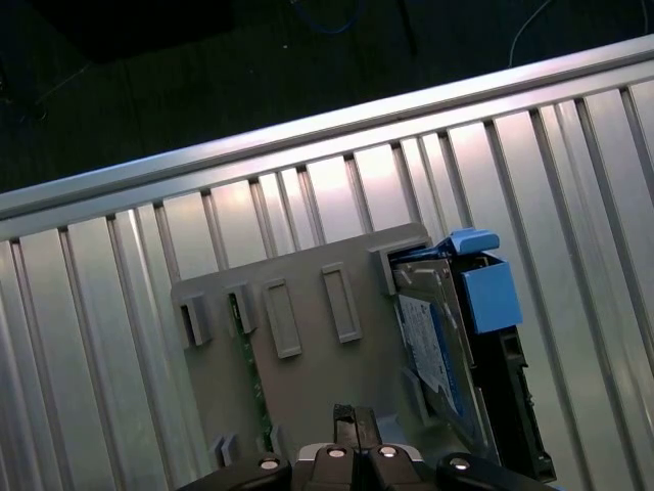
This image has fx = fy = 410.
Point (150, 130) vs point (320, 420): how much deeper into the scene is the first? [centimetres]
84.2 cm
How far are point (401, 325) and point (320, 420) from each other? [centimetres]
9.5 cm
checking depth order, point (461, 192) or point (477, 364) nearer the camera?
point (477, 364)
